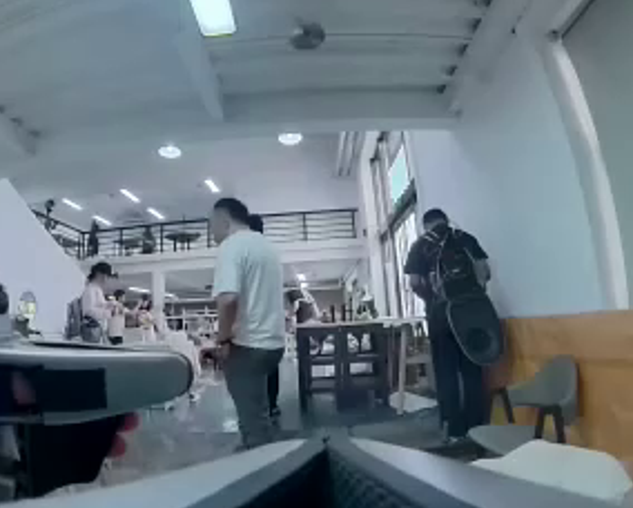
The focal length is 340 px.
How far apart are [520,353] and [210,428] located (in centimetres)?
242.9

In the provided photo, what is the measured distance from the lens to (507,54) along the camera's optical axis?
72.93 inches

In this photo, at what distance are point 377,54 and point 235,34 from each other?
1.02 metres

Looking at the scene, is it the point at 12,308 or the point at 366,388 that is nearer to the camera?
the point at 366,388

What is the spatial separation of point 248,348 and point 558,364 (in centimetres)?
161.7

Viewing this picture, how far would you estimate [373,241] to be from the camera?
4.39m

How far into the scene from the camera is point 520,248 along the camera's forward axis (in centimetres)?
193.1

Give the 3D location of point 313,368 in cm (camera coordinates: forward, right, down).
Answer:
(309.5, -3.5, 110.0)

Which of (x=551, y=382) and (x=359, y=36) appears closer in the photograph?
(x=551, y=382)

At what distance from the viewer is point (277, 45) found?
2108 millimetres

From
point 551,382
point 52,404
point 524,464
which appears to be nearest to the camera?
point 52,404

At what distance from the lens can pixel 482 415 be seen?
197.8 centimetres

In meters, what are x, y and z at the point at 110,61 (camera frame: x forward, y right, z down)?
(1.980, -1.438, -1.360)

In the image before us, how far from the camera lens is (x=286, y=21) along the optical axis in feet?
6.23

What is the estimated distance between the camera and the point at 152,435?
237.4 cm

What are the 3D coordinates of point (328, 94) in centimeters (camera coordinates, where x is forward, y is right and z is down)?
(266.2, 9.7, -132.9)

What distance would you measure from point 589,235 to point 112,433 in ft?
6.12

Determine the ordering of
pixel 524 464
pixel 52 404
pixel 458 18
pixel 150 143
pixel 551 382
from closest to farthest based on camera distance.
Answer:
pixel 52 404
pixel 524 464
pixel 551 382
pixel 458 18
pixel 150 143

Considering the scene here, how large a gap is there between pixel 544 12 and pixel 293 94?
1.90 meters

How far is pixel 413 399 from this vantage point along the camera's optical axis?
2.79m

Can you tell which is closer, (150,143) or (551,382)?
(551,382)

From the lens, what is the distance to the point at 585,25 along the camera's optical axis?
132.8 centimetres

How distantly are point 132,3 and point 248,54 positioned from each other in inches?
32.82
